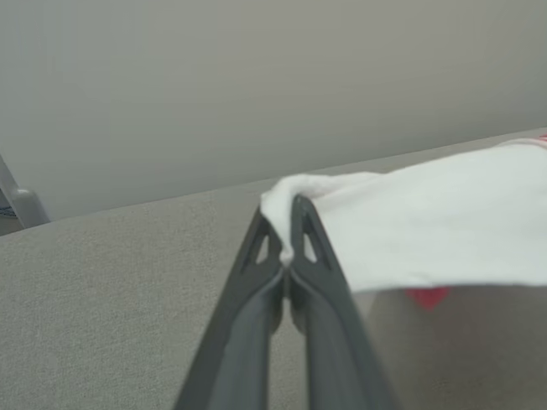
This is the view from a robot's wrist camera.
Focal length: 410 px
Of the point at (53, 402) and the point at (513, 37), the more distant from the viewpoint is the point at (513, 37).
Of the point at (191, 49) and the point at (456, 334), the more distant from the viewpoint is the point at (191, 49).
Of the point at (286, 78) and the point at (509, 341), the more distant from the viewpoint is the point at (286, 78).
Measured from the camera, the point at (133, 391) is 36.7 cm away.
